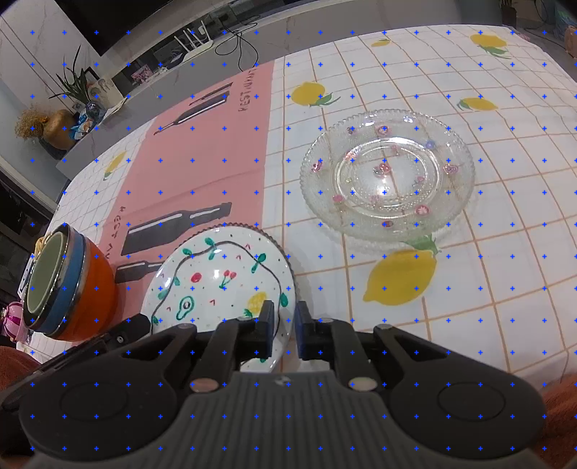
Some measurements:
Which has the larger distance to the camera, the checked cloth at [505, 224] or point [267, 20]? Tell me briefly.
I'd go with point [267, 20].
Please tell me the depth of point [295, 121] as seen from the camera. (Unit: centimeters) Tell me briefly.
Estimated at 28.7 cm.
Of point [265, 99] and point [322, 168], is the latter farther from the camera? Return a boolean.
False
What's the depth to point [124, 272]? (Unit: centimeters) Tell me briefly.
Its depth is about 27.8 cm.
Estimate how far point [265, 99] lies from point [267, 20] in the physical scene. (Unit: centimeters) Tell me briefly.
I'd say 118.1 cm.
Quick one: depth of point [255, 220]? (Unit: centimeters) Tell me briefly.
Maybe 23.6 cm.
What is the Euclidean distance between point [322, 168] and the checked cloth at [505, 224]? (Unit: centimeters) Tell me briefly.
16.1 cm or so.
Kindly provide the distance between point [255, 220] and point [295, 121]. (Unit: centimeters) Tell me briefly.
~13.5 cm
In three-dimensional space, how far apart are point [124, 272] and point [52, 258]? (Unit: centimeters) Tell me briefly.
About 9.5 cm, straight-line.
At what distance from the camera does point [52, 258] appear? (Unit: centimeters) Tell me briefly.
Looks like 19.5 cm.
